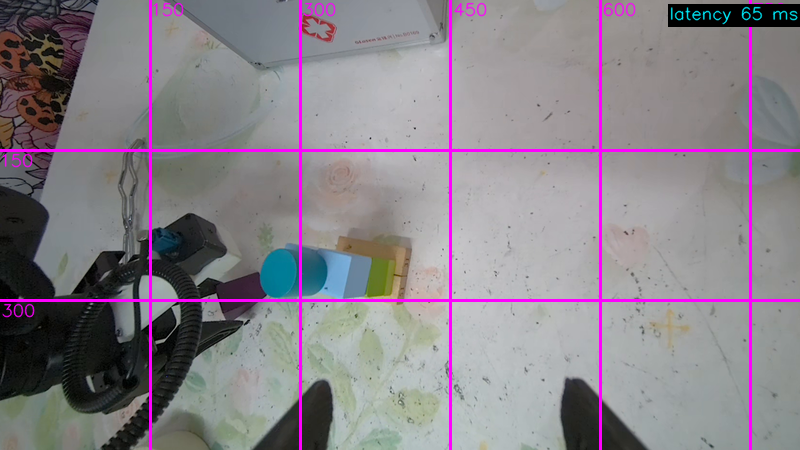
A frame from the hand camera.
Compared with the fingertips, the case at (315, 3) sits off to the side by 11.9 cm to the left.
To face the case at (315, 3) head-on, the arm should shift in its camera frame up.
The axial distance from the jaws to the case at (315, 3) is 29.2 cm.
